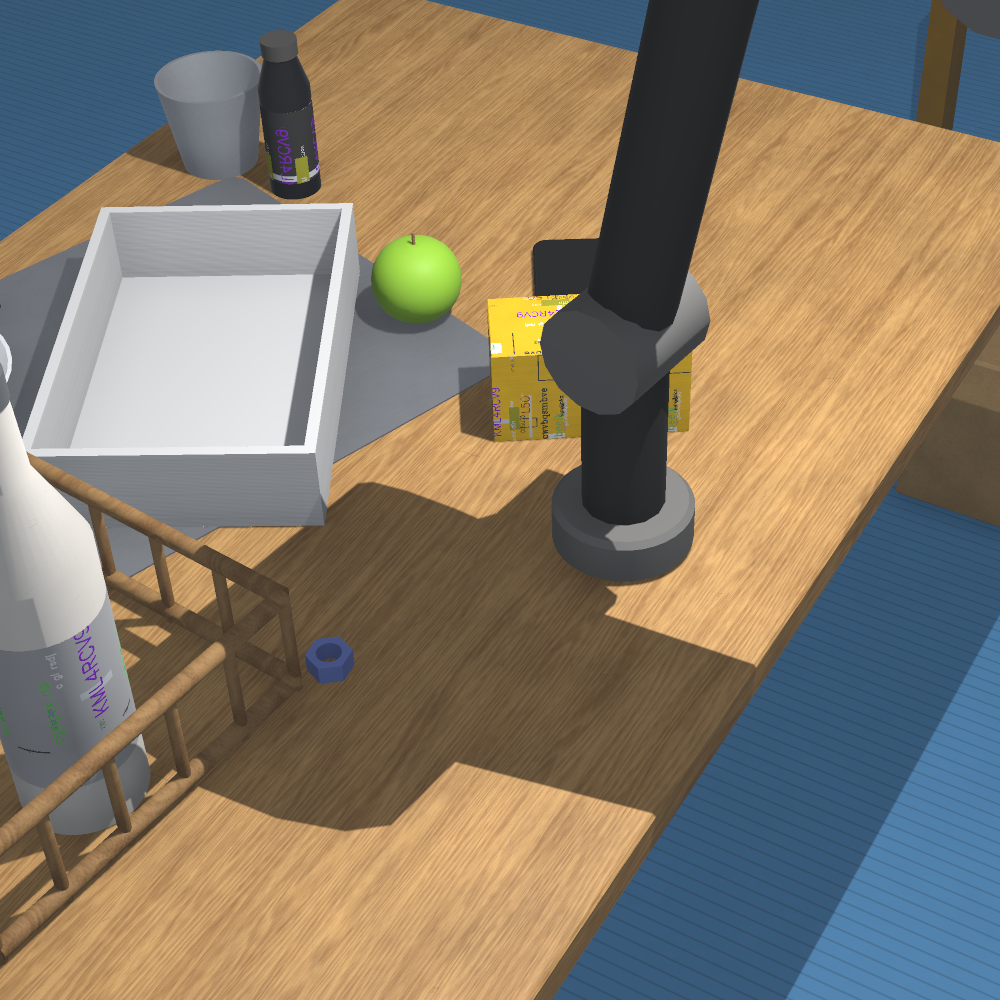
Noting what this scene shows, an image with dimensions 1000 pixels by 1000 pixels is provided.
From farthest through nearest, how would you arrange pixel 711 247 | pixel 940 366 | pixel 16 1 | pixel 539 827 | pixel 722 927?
pixel 16 1, pixel 722 927, pixel 711 247, pixel 940 366, pixel 539 827

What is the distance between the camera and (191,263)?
1.460m

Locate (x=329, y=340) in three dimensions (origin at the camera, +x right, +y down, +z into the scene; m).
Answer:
(-0.120, -0.112, 1.295)

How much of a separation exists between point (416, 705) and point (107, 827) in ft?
0.642

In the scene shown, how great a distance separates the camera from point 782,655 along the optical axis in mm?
2098

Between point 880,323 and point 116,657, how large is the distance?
2.200 feet

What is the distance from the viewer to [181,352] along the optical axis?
1392 millimetres

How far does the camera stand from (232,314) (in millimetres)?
1427

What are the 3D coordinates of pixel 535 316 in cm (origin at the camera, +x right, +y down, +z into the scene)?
(2.5, -12.8, 129.0)

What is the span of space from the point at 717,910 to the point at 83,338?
0.888 metres

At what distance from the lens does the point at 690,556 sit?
121.0 cm

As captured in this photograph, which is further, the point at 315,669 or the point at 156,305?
the point at 156,305

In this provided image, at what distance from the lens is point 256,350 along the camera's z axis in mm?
1390

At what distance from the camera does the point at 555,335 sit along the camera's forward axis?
1.098 m

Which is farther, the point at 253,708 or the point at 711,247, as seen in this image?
the point at 711,247

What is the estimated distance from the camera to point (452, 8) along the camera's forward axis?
181.3 centimetres

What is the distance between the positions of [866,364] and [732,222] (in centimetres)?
21.2
